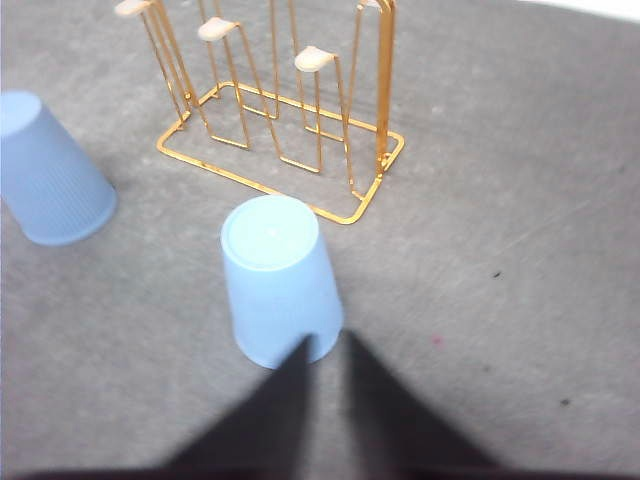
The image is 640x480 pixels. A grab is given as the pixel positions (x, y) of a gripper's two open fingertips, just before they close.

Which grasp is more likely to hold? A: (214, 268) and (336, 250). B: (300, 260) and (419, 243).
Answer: A

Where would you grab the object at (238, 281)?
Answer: [[210, 288], [342, 257]]

